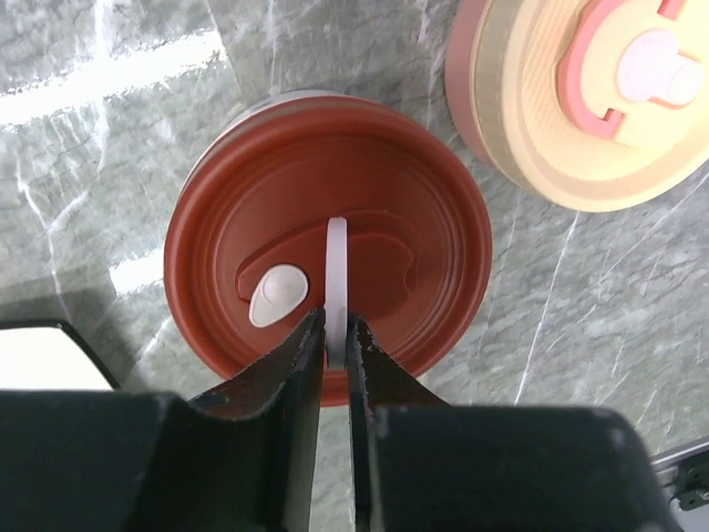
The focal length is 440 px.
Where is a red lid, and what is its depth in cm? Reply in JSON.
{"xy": [314, 160], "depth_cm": 13.2}
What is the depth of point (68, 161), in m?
0.198
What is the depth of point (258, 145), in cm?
12.6
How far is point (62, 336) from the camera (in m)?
0.204
